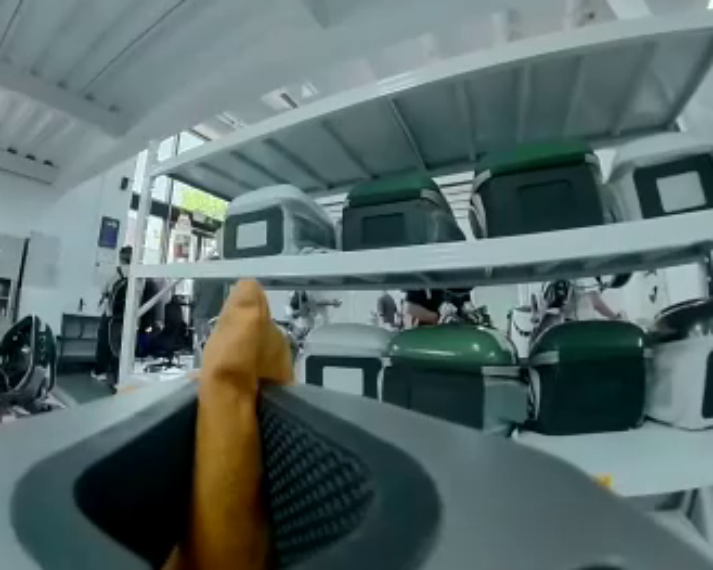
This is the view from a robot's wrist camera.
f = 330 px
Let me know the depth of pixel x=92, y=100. Roughly 1.706m
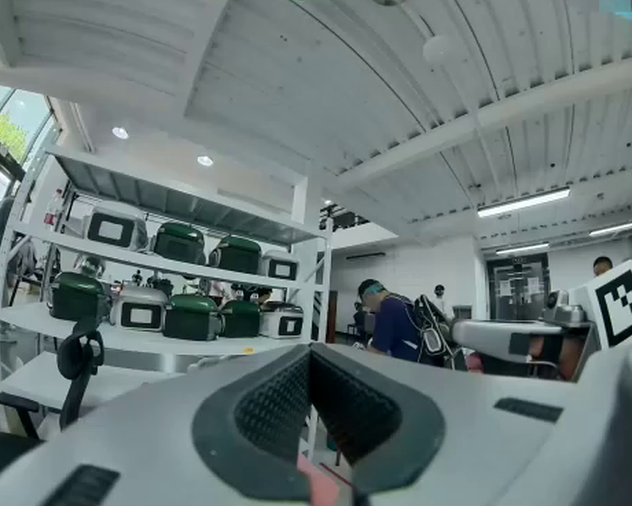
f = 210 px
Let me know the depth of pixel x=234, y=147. Roughly 1.682m
